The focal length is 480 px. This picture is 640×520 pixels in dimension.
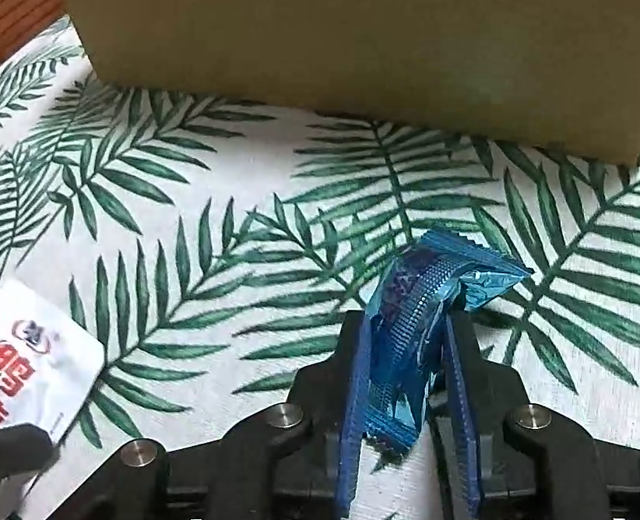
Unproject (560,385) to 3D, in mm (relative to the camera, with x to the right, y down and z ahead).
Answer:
(65, 37, 118)

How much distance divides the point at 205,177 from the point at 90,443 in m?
0.117

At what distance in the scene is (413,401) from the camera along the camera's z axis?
121 millimetres

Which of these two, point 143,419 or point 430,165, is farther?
point 430,165

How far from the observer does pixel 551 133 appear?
6.34 inches

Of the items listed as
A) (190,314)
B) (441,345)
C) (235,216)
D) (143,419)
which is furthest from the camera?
(235,216)

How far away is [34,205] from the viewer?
0.218m

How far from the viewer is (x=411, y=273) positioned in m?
0.126

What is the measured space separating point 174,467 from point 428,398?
7.1cm

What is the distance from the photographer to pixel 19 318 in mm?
159

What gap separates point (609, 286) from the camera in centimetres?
13.1

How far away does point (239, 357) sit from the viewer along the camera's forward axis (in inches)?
5.78

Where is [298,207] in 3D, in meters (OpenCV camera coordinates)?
(-0.008, -0.019, 0.178)

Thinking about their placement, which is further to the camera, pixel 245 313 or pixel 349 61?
pixel 349 61

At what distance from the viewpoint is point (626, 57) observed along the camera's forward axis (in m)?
0.120

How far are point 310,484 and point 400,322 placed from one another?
0.186 ft

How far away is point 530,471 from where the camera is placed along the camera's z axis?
0.071m

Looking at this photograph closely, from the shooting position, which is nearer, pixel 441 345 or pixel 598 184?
pixel 441 345

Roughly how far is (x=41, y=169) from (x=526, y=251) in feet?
0.811

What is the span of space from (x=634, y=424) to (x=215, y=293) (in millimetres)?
137

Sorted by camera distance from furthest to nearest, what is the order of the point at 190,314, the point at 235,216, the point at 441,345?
the point at 235,216
the point at 190,314
the point at 441,345

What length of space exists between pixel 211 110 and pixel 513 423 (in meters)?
0.205

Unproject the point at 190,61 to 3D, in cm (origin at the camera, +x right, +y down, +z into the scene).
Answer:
(-6.9, -9.7, 22.2)
